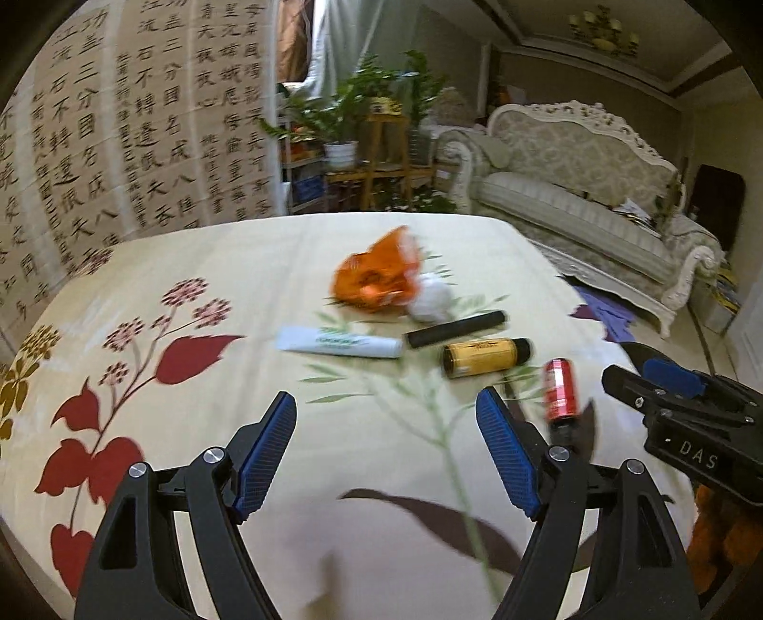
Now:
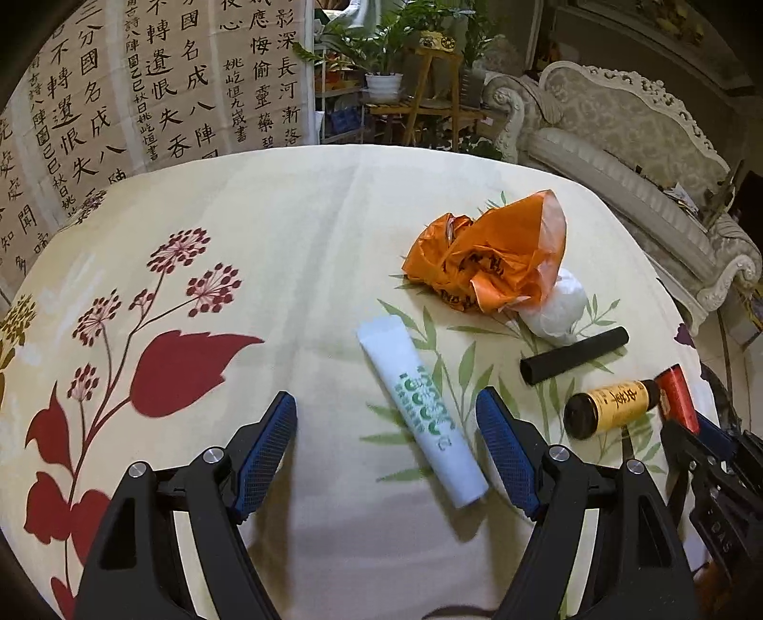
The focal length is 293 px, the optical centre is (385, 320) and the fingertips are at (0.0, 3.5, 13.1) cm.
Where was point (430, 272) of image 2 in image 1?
[342, 290]
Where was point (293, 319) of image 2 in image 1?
[262, 326]
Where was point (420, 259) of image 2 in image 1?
[337, 283]
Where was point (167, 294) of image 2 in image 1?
[180, 318]
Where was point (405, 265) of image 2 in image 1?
[331, 290]
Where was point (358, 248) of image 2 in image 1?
[305, 285]
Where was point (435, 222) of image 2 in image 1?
[345, 261]
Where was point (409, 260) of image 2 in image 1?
[332, 285]
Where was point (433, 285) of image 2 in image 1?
[346, 298]
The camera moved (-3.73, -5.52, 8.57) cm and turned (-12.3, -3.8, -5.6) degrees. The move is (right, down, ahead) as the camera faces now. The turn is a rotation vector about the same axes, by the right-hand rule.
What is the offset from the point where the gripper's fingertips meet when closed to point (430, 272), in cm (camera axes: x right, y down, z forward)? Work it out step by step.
In image 1: (342, 290)
Lens distortion: small
With the camera's turn undone = (342, 290) rotated by (12.3, 3.8, 5.6) degrees = (367, 221)
Shift in x = 367 - 430 = -63 px
Pixels from centre = 367 - 385 = -18 px
Depth = (focal length × move right - pixels from centre × move ahead) / shift = (293 × (-3.73) - (-18) × 8.57) / (-63) = (-1092.89 - (-154.26)) / (-63) = -938.63 / (-63) = 14.9 cm
Right of the camera = (x - centre x) × depth / focal length = (430 - 385) × 14.9 / 293 = 2.3 cm
Down from the camera = (y - centre y) × depth / focal length = (272 - 320) × 14.9 / 293 = -2.4 cm
From the fingertips = (right, down, depth) - fingertips = (2.3, -2.4, 14.9) - (0.0, 3.5, 13.1) = (2.3, -5.9, 1.8) cm
Between the fingers? no
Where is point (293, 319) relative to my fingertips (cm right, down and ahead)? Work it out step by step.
In image 1: (262, 326)
Lens distortion: small
With the camera's turn undone = (262, 326) rotated by (12.3, 3.8, 5.6) degrees = (285, 252)
Shift in y = 252 - 319 = -67 px
Pixels from centre = 252 - 320 = -68 px
Depth = (focal length × move down - pixels from centre × move ahead) / shift = (293 × (-5.52) - (-68) × 8.57) / (-67) = (-1617.36 - (-582.76)) / (-67) = -1034.6 / (-67) = 15.4 cm
Right of the camera ≈ -5.1 cm
Down from the camera ≈ 0.0 cm
From the fingertips = (right, down, depth) - fingertips = (-5.1, 0.0, 15.4) - (0.0, 3.5, 13.1) = (-5.1, -3.5, 2.3) cm
Between the fingers? no
